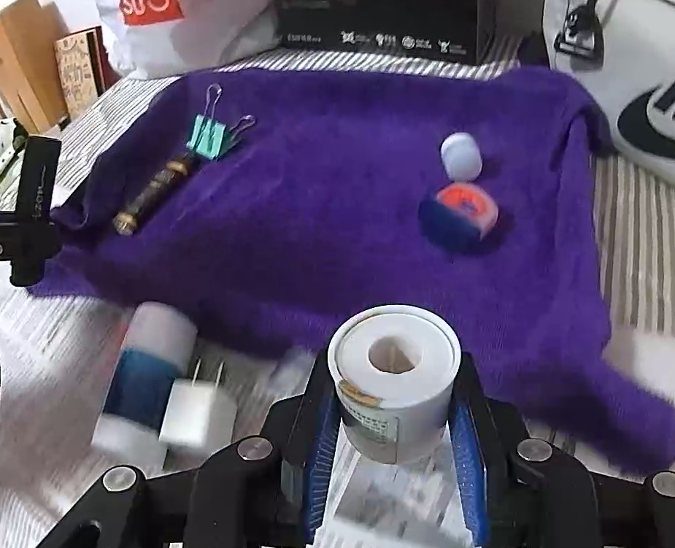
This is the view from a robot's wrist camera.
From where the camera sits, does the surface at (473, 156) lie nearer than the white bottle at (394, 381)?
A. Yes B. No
B
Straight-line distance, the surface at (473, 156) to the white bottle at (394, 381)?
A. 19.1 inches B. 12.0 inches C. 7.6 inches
C
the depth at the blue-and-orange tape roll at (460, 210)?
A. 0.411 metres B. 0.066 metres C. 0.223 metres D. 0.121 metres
C
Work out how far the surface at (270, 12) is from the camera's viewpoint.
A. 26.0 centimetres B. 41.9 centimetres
B
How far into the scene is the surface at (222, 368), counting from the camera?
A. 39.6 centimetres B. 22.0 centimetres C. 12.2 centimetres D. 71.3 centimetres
B
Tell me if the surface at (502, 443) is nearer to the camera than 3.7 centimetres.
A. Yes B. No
B
